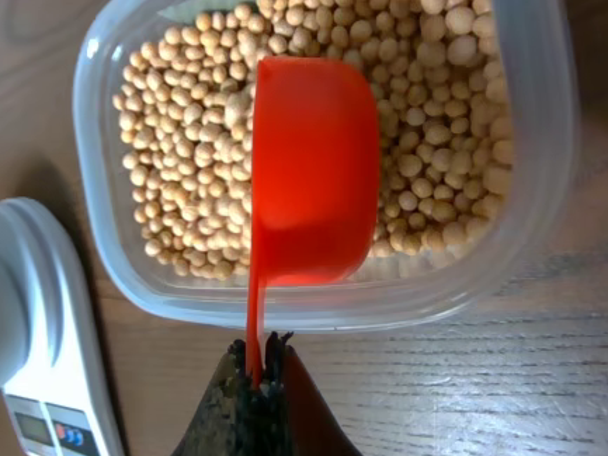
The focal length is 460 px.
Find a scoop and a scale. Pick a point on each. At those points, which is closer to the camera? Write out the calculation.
Scoop: pixel (316, 155), depth ≈ 9.8 cm
Scale: pixel (54, 390), depth ≈ 34.1 cm
Comparison: 9.8 < 34.1
Closer to the camera: scoop
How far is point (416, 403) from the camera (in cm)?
18.4
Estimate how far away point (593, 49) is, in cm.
13.5
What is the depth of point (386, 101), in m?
0.14
